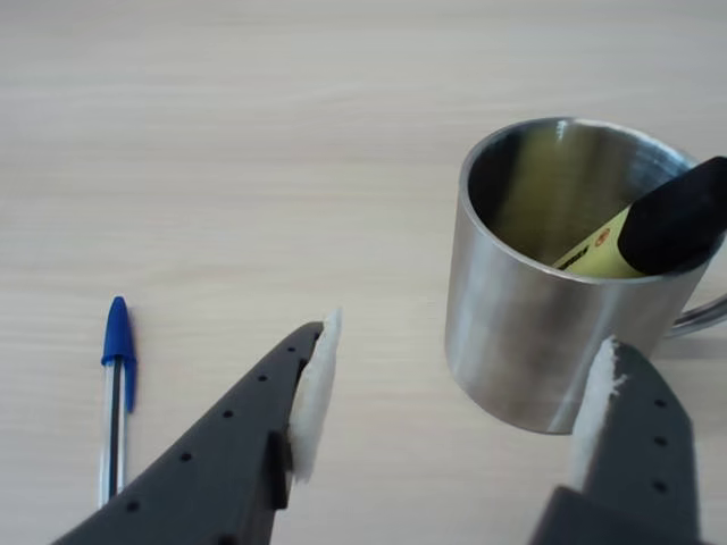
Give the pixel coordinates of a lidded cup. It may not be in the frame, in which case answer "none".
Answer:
none
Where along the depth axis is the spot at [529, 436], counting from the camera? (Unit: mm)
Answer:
approx. 203 millimetres
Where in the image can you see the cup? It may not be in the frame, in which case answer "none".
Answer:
[534, 340]
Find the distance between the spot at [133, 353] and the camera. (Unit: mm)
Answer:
approx. 228 millimetres
